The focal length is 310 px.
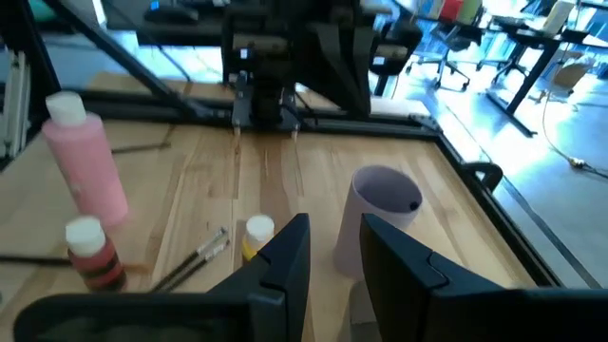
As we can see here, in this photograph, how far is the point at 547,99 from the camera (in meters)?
3.381

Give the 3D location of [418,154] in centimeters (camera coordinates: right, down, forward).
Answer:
(21.7, -3.3, 62.1)

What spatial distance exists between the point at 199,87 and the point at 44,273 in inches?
17.85

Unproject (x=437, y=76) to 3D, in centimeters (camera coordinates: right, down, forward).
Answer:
(136.3, -101.2, 330.0)

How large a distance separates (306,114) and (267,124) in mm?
96

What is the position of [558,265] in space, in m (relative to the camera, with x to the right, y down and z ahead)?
(1.315, 0.506, 1.621)

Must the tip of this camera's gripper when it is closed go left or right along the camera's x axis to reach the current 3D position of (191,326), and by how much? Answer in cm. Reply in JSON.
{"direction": "left", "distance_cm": 2.4}

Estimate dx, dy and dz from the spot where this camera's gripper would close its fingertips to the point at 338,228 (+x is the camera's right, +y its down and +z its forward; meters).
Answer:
(0.029, 0.064, 0.331)

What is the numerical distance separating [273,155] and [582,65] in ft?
14.618

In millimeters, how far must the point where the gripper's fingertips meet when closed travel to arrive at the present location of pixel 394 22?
240

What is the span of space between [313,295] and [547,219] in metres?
2.139

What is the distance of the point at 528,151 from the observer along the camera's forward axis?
2.519 metres

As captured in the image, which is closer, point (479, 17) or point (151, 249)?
point (151, 249)

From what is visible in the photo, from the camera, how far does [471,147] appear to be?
7.808ft

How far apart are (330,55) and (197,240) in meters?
0.278

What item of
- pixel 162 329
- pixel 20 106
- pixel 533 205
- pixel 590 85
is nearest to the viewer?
pixel 162 329

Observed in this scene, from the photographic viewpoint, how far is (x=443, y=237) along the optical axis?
1.509ft

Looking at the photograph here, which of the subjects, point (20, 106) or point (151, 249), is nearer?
point (151, 249)

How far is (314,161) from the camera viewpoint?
0.545m

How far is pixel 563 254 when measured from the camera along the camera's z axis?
1689mm

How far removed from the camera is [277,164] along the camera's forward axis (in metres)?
0.524

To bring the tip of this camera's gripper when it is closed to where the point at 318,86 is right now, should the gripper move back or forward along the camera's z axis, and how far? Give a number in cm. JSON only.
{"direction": "forward", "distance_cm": 15.3}

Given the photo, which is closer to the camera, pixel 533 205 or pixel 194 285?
pixel 194 285

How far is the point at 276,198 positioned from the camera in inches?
18.26

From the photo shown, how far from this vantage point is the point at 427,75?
11.340 feet

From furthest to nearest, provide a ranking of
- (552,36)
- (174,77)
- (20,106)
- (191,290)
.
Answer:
(552,36) → (174,77) → (20,106) → (191,290)

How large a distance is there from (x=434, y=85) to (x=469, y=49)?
79.6 centimetres
